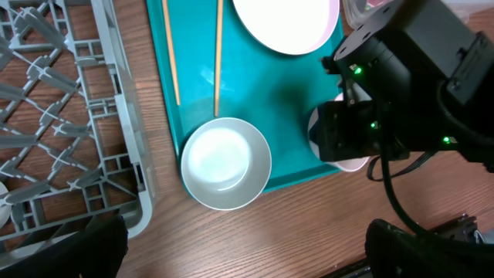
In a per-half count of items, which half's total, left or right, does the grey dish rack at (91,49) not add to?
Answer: right
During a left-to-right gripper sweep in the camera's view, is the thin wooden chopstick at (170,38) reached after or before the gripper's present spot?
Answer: before
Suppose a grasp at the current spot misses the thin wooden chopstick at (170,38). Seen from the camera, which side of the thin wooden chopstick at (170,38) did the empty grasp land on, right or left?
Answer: right
